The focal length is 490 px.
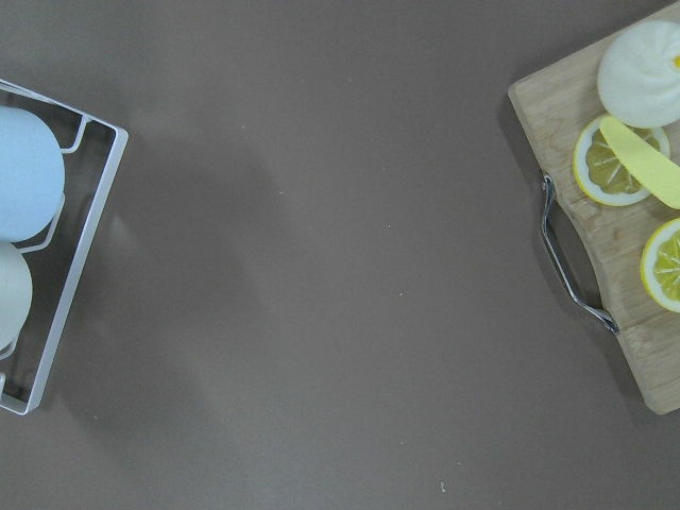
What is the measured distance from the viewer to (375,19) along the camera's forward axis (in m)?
0.328

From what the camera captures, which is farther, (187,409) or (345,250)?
(187,409)

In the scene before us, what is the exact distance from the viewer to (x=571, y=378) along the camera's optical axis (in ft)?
1.125

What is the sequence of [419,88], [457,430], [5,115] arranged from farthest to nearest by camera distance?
1. [457,430]
2. [419,88]
3. [5,115]

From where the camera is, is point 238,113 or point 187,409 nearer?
point 238,113

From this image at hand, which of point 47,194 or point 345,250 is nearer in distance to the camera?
point 47,194

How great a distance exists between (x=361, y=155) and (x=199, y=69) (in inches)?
5.00

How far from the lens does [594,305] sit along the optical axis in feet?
1.099

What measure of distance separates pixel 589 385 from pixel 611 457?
0.182ft

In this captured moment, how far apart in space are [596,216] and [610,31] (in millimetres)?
120

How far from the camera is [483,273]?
1.115 ft

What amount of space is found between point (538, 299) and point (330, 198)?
15.8 cm

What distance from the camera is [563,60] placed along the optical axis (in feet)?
1.005

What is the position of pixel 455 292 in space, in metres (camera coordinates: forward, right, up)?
(0.343, 0.080, -0.024)

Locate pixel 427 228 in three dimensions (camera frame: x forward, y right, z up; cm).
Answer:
(34.0, 6.0, 2.0)

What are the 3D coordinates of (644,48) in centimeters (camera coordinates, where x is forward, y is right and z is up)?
(27.1, 16.7, 11.6)

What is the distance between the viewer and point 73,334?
37.1 centimetres

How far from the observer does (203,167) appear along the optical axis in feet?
1.143

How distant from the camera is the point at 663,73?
0.267 meters

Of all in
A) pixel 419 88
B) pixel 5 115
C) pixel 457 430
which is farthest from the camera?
pixel 457 430

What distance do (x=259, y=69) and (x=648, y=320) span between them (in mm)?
305

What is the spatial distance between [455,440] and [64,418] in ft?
0.970

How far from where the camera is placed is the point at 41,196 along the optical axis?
266 millimetres
